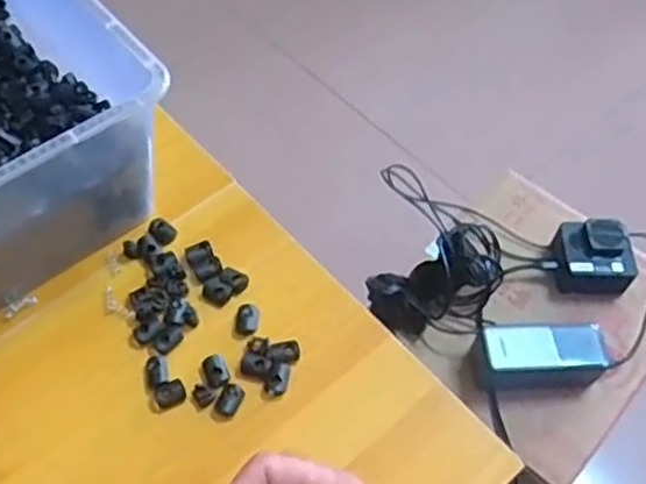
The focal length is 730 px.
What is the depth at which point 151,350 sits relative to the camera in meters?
0.50

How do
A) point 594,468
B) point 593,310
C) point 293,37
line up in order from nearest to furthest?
1. point 593,310
2. point 594,468
3. point 293,37

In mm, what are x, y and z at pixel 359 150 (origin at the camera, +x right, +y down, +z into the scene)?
(62, -158, 1270)

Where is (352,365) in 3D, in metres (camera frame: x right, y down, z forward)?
(0.020, 0.085, 0.502)

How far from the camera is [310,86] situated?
1.31 m

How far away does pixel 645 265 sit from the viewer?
0.84 meters

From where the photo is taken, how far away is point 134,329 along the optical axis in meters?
0.51

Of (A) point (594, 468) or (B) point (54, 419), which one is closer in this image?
(B) point (54, 419)

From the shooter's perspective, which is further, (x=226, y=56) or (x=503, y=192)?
(x=226, y=56)

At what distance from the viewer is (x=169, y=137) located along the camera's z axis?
23.78 inches

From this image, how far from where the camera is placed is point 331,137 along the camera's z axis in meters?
1.29

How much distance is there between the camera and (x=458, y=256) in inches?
31.18

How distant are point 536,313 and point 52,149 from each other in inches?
23.09

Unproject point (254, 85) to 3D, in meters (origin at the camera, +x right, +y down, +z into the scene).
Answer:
(-0.126, -0.288, 1.343)

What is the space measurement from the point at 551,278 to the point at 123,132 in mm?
556

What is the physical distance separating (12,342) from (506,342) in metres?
0.48

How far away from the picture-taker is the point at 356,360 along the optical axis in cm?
50.4

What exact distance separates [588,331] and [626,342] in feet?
0.26

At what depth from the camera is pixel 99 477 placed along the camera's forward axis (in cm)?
46.4

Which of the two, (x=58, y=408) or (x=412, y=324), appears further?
(x=412, y=324)

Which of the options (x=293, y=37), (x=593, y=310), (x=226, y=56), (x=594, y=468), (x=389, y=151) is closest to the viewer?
(x=593, y=310)

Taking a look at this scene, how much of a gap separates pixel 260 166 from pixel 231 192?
774 mm

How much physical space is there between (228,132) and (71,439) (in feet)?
3.10
